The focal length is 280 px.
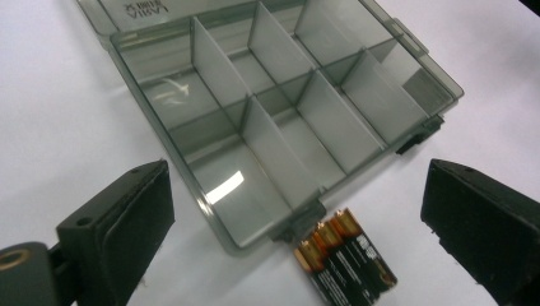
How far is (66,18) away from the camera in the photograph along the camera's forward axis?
7.47 inches

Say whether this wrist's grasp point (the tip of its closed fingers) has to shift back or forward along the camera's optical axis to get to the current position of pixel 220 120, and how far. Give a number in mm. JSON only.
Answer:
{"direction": "forward", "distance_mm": 38}

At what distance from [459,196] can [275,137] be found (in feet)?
0.29

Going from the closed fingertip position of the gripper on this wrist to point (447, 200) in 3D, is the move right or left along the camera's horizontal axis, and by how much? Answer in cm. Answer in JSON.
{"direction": "right", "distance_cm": 4.3}

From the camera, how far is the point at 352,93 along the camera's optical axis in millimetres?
217

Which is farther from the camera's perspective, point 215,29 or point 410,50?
point 410,50

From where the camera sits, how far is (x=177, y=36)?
168 mm

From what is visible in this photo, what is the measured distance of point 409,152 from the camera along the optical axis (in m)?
0.22

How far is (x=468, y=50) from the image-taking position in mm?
304

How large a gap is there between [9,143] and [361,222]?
0.680 feet

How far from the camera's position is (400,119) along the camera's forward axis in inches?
7.58

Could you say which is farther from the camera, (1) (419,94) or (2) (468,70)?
(2) (468,70)

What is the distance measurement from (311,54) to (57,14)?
187mm

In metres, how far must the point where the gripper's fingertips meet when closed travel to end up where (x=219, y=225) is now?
0.04

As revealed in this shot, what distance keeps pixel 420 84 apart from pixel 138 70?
20.7 centimetres

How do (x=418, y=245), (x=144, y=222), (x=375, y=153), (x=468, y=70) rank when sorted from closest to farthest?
(x=144, y=222) → (x=375, y=153) → (x=418, y=245) → (x=468, y=70)

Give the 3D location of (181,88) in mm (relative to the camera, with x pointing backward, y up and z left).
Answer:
(-186, 44, 60)

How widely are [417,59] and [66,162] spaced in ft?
0.80

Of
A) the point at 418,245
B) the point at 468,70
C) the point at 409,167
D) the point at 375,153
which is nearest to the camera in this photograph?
the point at 375,153

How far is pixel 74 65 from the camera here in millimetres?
176

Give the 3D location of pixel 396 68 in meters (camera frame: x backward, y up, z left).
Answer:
(-0.224, 0.069, -0.103)

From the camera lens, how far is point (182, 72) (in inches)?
7.53

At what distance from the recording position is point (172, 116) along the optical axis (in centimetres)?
17.6

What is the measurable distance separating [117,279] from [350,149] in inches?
5.71

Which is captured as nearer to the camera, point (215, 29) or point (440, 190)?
point (440, 190)

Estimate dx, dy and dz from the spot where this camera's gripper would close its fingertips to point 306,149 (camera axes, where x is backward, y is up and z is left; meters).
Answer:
(-0.078, 0.010, -0.015)

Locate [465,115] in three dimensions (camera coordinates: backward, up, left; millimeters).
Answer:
(-254, 35, -181)
